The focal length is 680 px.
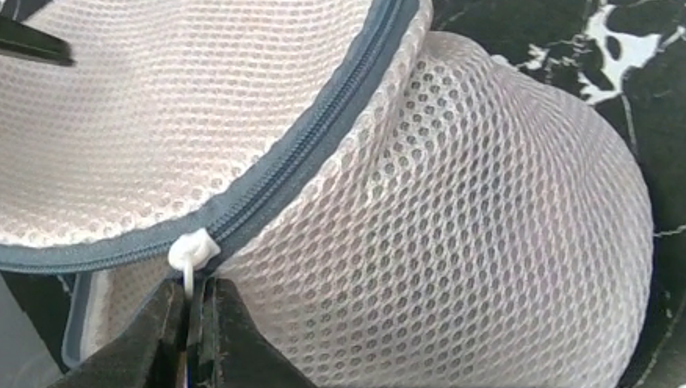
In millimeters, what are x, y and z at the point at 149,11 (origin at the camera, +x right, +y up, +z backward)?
(-60, 56, -204)

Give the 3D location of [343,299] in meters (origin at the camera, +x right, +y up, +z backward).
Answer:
(0.000, -0.024, -0.157)

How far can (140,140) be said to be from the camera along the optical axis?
0.565 feet

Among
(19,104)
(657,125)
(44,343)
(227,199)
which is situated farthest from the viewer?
(44,343)

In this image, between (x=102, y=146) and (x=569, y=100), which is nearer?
(x=102, y=146)

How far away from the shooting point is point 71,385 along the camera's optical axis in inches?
3.12

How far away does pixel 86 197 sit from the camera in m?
0.157

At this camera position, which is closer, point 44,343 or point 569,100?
point 569,100

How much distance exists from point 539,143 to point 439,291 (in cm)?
5.6

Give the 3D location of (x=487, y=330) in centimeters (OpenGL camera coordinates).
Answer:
(3.6, -3.5, -17.9)

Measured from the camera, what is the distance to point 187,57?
18.8 cm

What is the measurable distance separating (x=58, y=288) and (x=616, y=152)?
390mm

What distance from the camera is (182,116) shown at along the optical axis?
0.173 metres

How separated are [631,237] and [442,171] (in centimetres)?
9.3

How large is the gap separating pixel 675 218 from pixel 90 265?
212mm

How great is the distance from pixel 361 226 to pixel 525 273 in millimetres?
55

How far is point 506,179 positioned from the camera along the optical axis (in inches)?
7.24

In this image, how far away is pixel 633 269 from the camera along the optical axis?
22.5 centimetres

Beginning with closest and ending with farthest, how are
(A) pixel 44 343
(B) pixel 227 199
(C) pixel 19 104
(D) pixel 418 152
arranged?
1. (B) pixel 227 199
2. (D) pixel 418 152
3. (C) pixel 19 104
4. (A) pixel 44 343

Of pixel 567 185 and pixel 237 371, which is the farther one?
pixel 567 185

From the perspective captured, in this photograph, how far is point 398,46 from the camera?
6.42 inches

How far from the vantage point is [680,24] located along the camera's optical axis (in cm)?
26.8

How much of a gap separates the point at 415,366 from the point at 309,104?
6.9 cm
